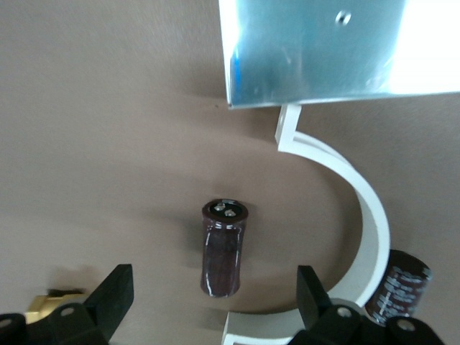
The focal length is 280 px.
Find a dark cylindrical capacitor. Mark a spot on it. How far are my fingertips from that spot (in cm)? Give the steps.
Where the fingertips would meet: pixel (214, 280), depth: about 16.4 cm
Dark cylindrical capacitor: pixel (223, 248), depth: about 17.6 cm
Forward = object depth - fingertip depth = 17.6 - 16.4 = 1.2 cm
Right of the fingertips: about 0.5 cm
Down from the fingertips: about -1.6 cm
Straight-line distance = sqrt(forward^2 + right^2 + down^2) = sqrt(1.2^2 + 0.5^2 + (-1.6)^2) = 2.1 cm
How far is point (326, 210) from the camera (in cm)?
19.3
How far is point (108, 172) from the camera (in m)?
0.19
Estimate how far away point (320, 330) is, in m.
0.09
